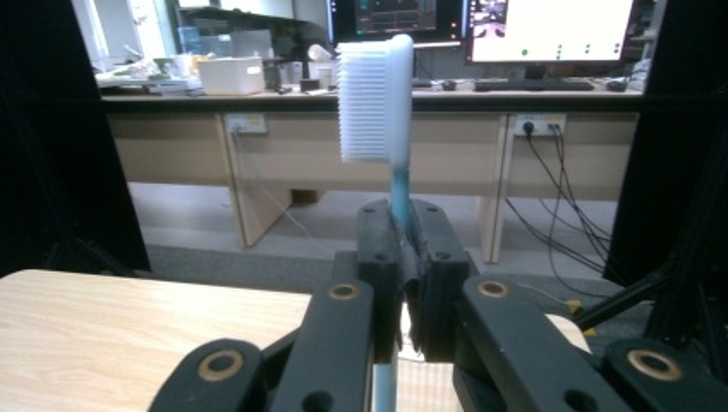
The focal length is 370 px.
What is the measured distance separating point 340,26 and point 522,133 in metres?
0.97

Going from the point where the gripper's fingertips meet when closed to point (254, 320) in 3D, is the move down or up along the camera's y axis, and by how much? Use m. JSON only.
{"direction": "down", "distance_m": 0.132}

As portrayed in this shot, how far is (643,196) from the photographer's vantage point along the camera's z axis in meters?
1.14

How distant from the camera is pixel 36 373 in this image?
0.39 m

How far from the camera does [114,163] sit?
1327 millimetres

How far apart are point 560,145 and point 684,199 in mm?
451

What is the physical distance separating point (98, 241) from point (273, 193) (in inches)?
34.98

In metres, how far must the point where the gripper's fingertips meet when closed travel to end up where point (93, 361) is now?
0.44

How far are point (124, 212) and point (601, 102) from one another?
63.50 inches

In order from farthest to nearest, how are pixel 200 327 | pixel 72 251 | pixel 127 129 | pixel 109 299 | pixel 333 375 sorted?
1. pixel 127 129
2. pixel 72 251
3. pixel 109 299
4. pixel 200 327
5. pixel 333 375

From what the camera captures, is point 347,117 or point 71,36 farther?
point 71,36

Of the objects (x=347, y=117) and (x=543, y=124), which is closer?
(x=347, y=117)

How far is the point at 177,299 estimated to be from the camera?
0.49 metres

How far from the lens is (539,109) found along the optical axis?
99.5 cm

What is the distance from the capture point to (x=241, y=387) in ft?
0.17

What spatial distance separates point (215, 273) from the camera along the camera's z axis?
1.76 m

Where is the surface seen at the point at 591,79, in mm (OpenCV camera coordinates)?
(992, -549, 1612)

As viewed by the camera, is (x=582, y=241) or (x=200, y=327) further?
(x=582, y=241)

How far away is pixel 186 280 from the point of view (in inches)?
67.50

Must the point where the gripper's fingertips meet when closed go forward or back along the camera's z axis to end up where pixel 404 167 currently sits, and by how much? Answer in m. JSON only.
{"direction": "back", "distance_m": 0.018}

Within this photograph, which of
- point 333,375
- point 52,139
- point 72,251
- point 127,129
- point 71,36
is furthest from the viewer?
point 127,129

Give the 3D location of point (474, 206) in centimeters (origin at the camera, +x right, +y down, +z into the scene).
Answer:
(69.4, 0.7, 233.3)

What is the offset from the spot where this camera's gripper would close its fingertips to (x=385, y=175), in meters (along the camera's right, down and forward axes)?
(0.090, -0.141, 1.578)

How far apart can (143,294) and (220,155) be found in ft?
4.47

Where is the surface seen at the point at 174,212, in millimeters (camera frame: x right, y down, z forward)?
(-1249, 41, 2451)

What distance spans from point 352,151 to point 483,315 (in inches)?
2.04

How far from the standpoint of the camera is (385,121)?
92mm
